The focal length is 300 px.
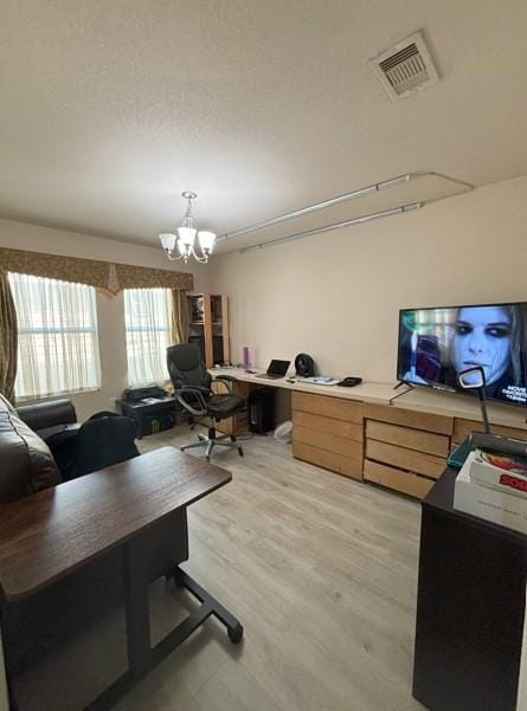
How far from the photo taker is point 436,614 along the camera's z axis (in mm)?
1002

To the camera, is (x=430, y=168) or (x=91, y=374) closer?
(x=430, y=168)

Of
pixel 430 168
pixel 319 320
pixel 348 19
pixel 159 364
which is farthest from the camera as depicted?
pixel 159 364

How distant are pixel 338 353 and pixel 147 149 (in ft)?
7.85

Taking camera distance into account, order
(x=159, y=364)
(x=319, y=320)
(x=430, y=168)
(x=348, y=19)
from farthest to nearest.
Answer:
(x=159, y=364) > (x=319, y=320) > (x=430, y=168) > (x=348, y=19)

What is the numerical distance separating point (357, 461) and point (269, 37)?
2.63 m

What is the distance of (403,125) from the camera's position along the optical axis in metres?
1.58

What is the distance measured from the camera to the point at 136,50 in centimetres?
115

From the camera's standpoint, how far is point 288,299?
12.0 feet

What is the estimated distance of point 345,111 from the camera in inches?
58.0

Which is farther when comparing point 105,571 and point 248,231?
point 248,231

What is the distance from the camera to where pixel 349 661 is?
1.23m

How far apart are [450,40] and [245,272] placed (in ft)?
10.3

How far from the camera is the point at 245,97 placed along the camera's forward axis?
1380mm

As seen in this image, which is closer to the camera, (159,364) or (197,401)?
(197,401)

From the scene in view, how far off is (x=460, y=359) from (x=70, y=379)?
3790mm

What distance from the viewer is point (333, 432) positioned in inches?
106

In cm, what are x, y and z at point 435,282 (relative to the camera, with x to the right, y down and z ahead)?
(146, -62, 258)

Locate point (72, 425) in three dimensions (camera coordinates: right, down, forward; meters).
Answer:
(-1.70, 0.62, 2.72)

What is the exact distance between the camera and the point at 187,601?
1.50m

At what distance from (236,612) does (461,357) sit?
80.2 inches

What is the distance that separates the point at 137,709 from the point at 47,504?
0.79 meters

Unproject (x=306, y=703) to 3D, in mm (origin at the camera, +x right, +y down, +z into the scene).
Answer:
(153, 1251, 1095)
